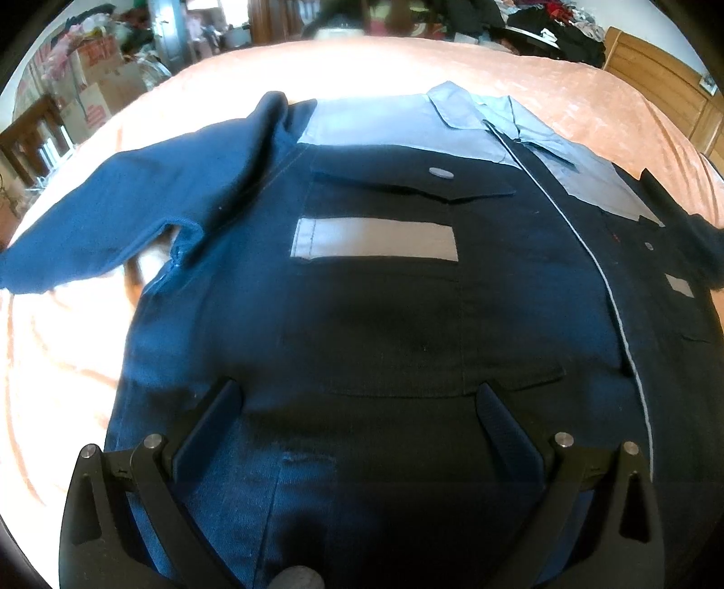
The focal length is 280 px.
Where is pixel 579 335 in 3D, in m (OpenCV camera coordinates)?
(0.121, 0.018, 0.118)

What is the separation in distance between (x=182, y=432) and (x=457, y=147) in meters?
0.275

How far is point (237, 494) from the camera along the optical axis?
0.238ft

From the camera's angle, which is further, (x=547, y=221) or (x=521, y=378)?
(x=547, y=221)

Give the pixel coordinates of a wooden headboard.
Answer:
(665, 91)

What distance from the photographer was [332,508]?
7.2 centimetres

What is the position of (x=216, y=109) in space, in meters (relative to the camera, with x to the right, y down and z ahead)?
(-0.208, -0.279, 0.289)

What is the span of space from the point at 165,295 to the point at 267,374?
0.073 m

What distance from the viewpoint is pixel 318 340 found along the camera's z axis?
0.112 m

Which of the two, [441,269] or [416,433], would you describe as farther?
[441,269]

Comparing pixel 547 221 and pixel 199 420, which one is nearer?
pixel 199 420

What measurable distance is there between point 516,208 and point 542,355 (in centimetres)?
11.7

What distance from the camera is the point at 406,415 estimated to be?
0.098 m

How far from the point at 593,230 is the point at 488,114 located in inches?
8.61

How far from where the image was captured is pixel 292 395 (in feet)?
0.325

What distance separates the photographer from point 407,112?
251mm

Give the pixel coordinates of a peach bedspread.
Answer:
(384,63)

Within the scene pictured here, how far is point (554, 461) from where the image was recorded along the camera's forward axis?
4.8 cm

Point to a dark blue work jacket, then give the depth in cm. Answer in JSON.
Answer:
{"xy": [384, 316], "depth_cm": 11.9}

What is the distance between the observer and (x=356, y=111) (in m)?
0.247
